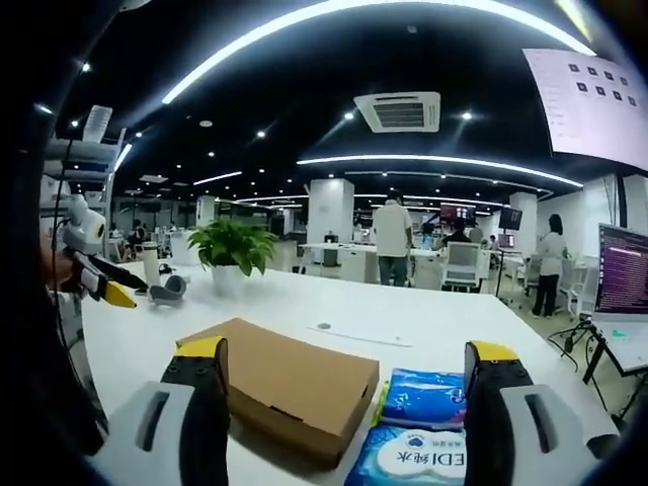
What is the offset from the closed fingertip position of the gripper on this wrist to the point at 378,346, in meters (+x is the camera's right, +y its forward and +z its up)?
(0.081, 0.355, -0.191)

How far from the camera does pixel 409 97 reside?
1.751 metres

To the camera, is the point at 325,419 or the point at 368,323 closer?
the point at 325,419

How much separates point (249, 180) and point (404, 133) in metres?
4.507

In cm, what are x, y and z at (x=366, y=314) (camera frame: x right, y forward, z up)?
(8.6, 70.4, -23.0)

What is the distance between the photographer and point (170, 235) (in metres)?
1.175

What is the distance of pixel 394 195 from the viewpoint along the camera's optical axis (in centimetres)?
280.9

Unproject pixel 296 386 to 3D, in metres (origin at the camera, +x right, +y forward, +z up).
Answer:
(-0.054, 0.214, -0.168)

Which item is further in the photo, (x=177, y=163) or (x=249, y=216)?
(x=249, y=216)

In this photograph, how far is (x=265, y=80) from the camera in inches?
70.30

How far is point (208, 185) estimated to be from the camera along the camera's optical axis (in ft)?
17.936

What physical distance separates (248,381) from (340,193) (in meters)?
5.693

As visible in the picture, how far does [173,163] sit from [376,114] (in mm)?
4765

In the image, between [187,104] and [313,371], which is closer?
[313,371]

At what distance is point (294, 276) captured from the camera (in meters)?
1.199

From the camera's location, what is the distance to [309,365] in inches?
10.42

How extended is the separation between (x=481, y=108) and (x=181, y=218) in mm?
7871

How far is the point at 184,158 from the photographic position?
360.8 centimetres

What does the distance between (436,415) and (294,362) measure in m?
0.216

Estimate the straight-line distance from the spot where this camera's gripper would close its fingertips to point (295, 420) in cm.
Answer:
13.7

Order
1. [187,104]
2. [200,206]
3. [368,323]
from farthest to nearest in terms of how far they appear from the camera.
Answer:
[200,206] → [187,104] → [368,323]

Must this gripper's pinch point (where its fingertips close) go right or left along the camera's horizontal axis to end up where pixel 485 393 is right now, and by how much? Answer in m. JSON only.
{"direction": "right", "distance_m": 0.043}

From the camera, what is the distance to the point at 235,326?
350mm

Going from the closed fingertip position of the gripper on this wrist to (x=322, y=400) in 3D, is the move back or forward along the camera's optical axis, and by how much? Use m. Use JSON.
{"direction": "forward", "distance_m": 0.066}

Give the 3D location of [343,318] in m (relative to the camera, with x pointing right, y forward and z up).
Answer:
(0.010, 0.659, -0.229)

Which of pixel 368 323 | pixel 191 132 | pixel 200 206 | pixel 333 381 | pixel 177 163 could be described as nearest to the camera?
pixel 333 381

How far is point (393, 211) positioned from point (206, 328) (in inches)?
100.75
